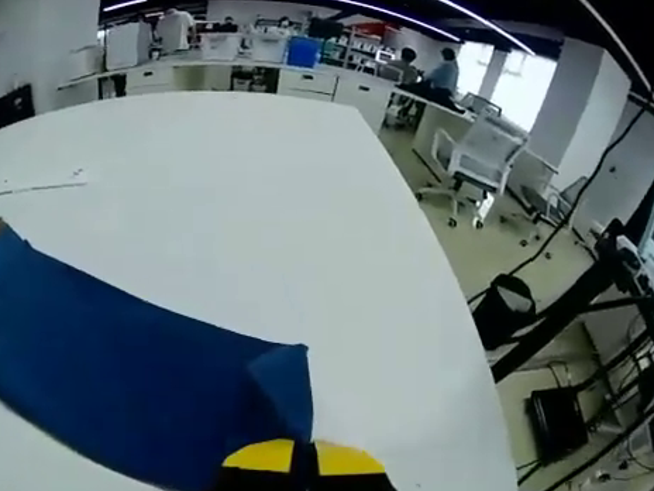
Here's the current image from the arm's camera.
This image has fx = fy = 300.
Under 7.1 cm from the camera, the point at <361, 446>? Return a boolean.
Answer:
false
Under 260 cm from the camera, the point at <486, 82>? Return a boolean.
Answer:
false
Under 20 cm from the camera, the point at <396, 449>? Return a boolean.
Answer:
true
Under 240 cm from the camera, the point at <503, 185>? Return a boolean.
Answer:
true
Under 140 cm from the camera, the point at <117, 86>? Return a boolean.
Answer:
false
